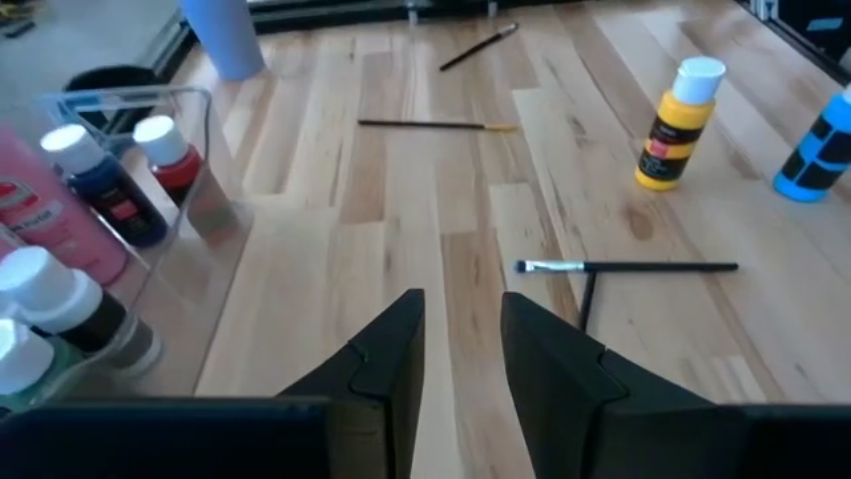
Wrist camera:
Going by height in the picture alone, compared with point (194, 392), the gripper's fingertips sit higher.
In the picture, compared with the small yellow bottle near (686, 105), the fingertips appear lower.
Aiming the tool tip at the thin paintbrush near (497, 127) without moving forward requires 5.6 cm right and 1.9 cm up.
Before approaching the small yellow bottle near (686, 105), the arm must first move 16.7 cm right and 4.4 cm up.
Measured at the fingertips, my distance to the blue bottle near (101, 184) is 31.4 cm.
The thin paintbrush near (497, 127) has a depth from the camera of 41.8 cm.
